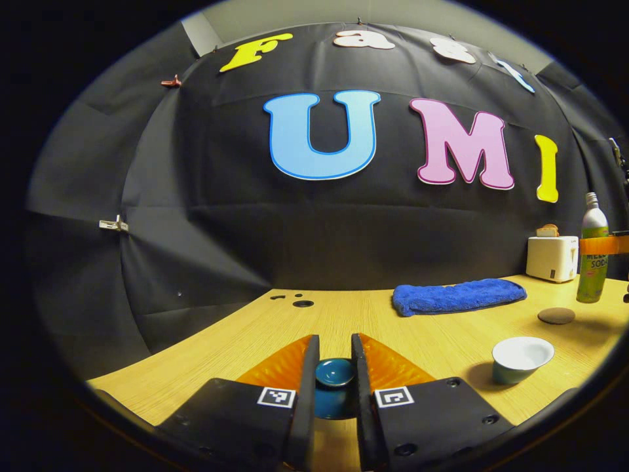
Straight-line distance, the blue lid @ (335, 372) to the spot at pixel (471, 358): 0.243 m.
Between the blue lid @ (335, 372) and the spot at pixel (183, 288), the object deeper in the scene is the spot at pixel (183, 288).
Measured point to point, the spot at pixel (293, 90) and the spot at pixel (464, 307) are 0.808 m apart.
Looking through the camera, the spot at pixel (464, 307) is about 0.347 m away.
